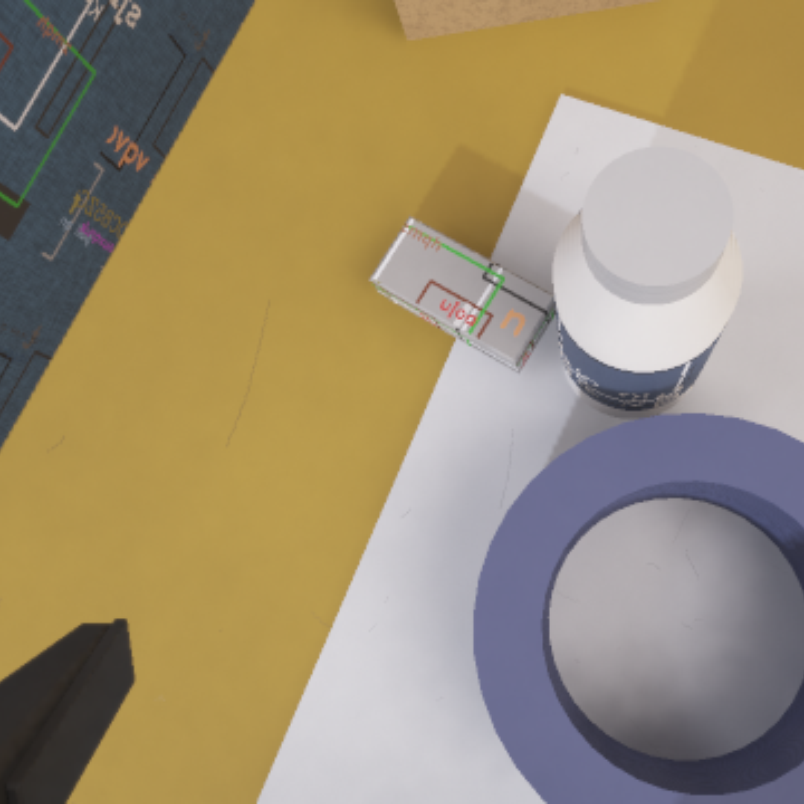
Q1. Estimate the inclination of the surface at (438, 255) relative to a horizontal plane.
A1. about 0 degrees

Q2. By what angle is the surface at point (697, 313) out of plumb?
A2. about 22 degrees

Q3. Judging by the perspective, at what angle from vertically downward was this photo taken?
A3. about 16 degrees

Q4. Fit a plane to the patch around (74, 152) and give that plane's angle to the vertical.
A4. about 0 degrees

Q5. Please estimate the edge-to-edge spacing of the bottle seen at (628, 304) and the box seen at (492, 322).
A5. about 0.4 cm

